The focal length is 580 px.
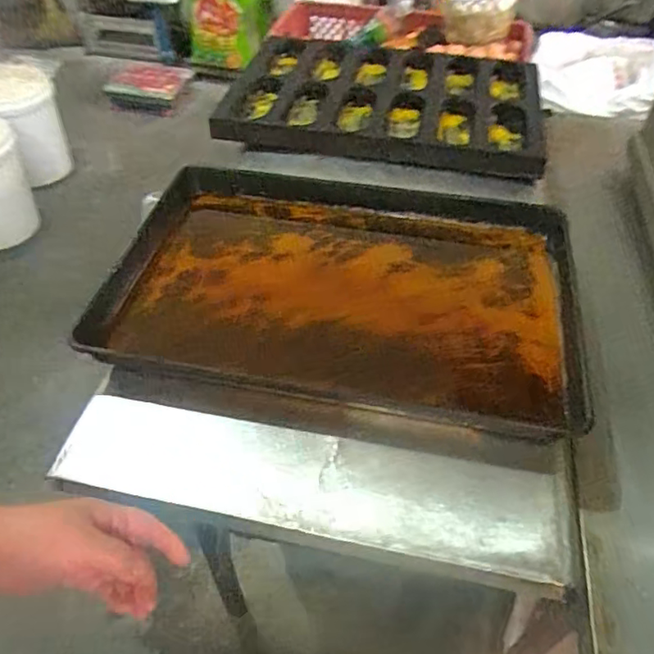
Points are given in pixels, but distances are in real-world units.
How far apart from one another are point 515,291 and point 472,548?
393 millimetres

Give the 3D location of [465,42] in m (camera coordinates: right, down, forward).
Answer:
(0.376, -0.771, 1.556)

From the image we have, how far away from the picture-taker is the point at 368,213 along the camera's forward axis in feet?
3.057

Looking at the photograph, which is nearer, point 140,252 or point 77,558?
point 77,558

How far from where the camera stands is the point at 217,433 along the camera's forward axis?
66.0cm

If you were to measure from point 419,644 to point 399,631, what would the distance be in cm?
4.5

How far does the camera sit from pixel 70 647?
1.163m

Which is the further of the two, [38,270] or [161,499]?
[38,270]

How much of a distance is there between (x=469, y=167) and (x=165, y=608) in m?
1.079

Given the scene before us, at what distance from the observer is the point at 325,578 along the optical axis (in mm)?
1240

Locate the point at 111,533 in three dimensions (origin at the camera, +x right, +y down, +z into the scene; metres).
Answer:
(-0.154, 0.149, 0.413)

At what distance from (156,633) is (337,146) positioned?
1.044m

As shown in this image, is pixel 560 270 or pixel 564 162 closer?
pixel 560 270

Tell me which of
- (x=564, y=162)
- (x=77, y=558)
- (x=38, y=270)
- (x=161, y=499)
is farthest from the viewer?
(x=38, y=270)

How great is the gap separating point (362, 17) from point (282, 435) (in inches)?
54.13

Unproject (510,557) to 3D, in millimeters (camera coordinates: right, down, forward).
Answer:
(177, 224, 557)

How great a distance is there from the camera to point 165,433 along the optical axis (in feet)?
2.167

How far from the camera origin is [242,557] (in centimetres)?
125.4

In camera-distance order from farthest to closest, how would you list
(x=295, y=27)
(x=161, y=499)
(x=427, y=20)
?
(x=295, y=27), (x=427, y=20), (x=161, y=499)

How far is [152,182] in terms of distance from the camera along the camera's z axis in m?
2.266

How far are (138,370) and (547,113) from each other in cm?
108.8

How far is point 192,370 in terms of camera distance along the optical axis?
2.287 feet

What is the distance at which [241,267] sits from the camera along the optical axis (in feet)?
2.784
